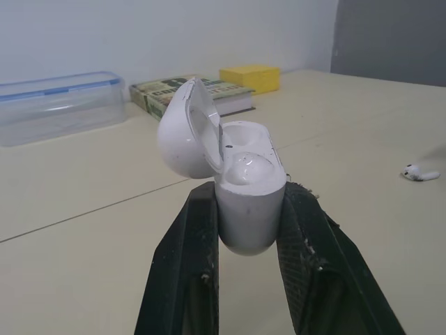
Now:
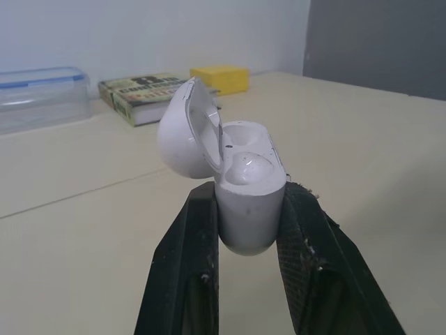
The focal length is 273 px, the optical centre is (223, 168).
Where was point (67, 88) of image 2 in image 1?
[104, 93]
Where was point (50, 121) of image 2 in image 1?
[88, 125]
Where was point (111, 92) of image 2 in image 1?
[144, 95]
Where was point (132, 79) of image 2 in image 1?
[162, 81]
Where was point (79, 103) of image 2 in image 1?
[114, 107]
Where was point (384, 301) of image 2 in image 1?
on the gripper
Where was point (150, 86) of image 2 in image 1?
hidden
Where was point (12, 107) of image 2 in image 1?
[54, 113]
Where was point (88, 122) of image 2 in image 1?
[123, 125]
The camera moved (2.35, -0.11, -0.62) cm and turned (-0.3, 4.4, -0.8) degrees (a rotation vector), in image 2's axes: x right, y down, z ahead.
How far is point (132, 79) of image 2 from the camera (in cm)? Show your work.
Match in image 1: (162, 81)
Lens distortion: small
Corrected for the turn = (162, 81) rotated by (0.3, -4.4, 0.8) degrees = (141, 77)
Disparity in x = 141 - 132 = 9 px, too small to triangulate
Estimated depth: about 58.5 cm
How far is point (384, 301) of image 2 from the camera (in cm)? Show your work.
Match in image 1: it moves with the camera, so can't triangulate
Estimated depth: about 5.6 cm
